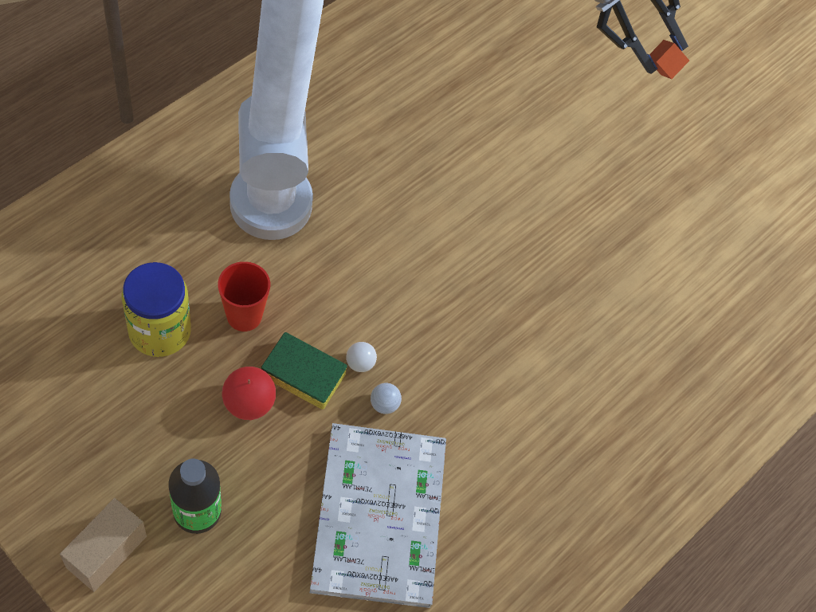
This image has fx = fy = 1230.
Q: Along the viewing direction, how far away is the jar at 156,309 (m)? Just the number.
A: 1.60
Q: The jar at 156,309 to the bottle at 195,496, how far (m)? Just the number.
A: 0.26
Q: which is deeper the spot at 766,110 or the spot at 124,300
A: spot at 766,110
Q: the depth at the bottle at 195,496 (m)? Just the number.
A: 1.50
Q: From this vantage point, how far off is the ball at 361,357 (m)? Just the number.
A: 1.70
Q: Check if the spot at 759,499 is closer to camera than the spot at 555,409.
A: nope
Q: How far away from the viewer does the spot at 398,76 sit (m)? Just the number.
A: 1.99
